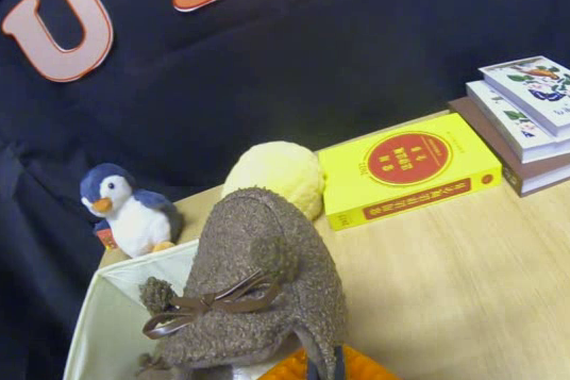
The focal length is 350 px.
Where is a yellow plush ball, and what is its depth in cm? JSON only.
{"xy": [275, 174], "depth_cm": 49.0}
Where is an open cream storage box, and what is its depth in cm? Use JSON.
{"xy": [100, 344], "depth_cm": 30.8}
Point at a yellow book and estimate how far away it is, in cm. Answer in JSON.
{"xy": [408, 168], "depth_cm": 52.1}
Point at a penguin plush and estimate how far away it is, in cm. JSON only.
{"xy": [129, 211], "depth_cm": 55.4}
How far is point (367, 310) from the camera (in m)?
0.399
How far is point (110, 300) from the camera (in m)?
0.357
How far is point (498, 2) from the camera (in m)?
0.541
